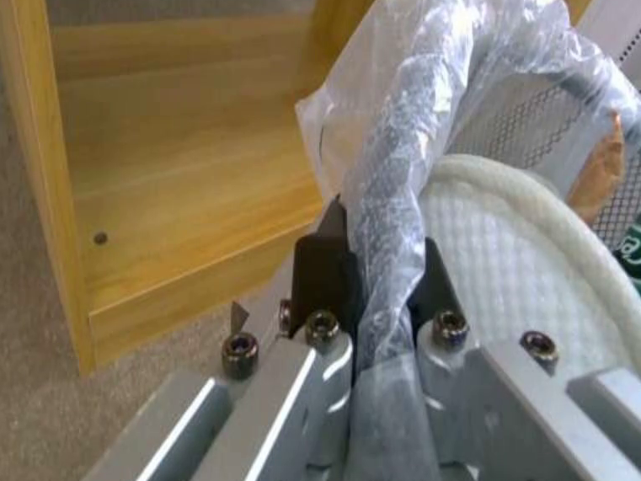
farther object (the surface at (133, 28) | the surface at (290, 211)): The surface at (133, 28).
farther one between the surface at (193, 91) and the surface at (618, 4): The surface at (618, 4).
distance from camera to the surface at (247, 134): 60.0 cm.
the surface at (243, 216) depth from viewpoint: 52.1 cm.
